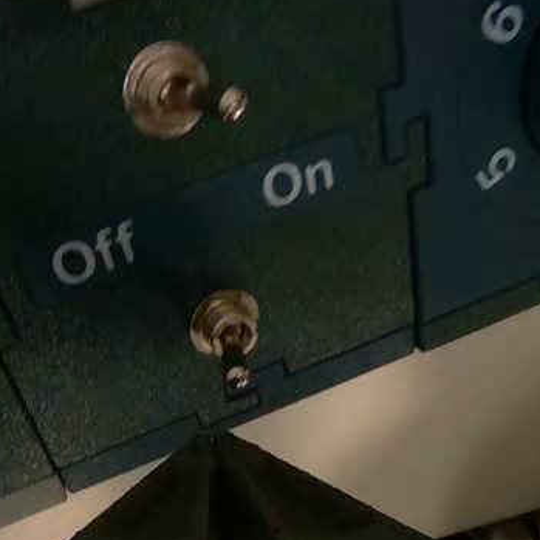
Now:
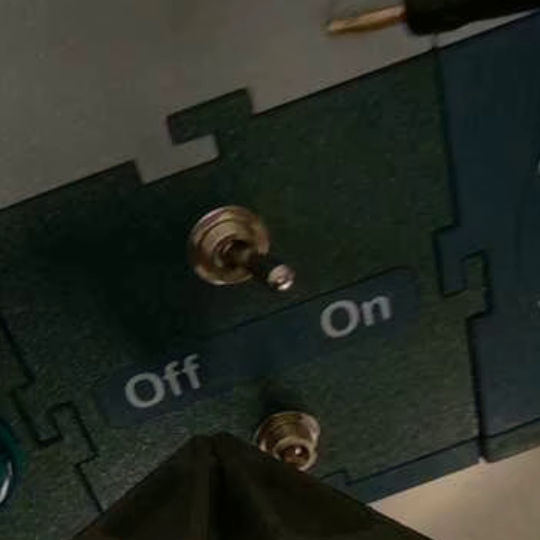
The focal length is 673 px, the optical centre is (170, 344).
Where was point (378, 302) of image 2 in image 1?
[321, 168]
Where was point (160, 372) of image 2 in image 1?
[90, 241]
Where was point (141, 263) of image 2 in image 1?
[70, 107]
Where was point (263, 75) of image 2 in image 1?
out of view
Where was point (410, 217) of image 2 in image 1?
[356, 71]
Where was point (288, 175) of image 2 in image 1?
[231, 11]
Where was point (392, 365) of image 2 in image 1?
[333, 241]
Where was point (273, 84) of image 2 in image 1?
out of view
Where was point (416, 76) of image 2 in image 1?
out of view
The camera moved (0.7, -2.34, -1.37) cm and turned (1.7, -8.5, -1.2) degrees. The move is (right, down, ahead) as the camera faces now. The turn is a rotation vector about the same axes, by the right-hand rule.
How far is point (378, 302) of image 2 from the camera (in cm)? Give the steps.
Match in image 1: (321, 168)
Lens distortion: small
Corrected for the turn = (321, 168) rotated by (-1.7, 8.5, 1.2) degrees = (432, 186)
Shift in y = 186 - 302 = -116 px
Pixels from centre = 186 - 344 = -158 px
Depth = (focal length * move down - pixels from centre * move ahead) / shift = (673 * (-2.34) - (-158) * (-1.37)) / (-116) = (-1574.82 - 216.46) / (-116) = -1791.28 / (-116) = 15.4 cm
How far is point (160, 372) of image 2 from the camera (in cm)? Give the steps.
Match in image 1: (90, 241)
Lens distortion: small
Corrected for the turn = (90, 241) rotated by (-1.7, 8.5, 1.2) degrees = (192, 261)
Shift in y = 261 - 372 = -111 px
Pixels from centre = 261 - 344 = -83 px
Depth = (focal length * move down - pixels from centre * move ahead) / shift = (673 * (-2.34) - (-83) * (-1.37)) / (-111) = (-1574.82 - 113.71) / (-111) = -1688.53 / (-111) = 15.2 cm
